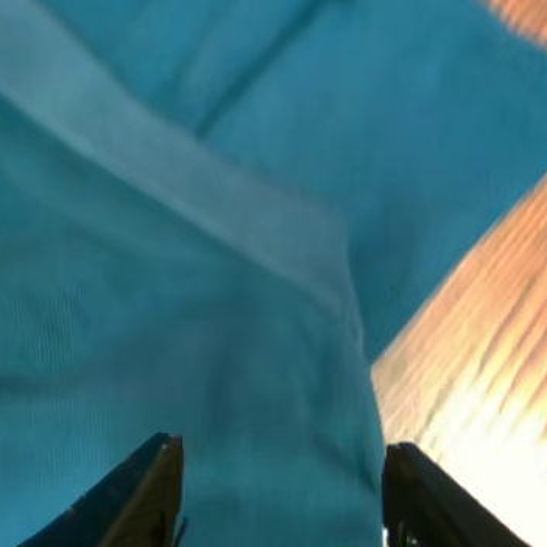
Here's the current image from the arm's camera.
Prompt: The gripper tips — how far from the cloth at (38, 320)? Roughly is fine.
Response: It measures 11 centimeters.

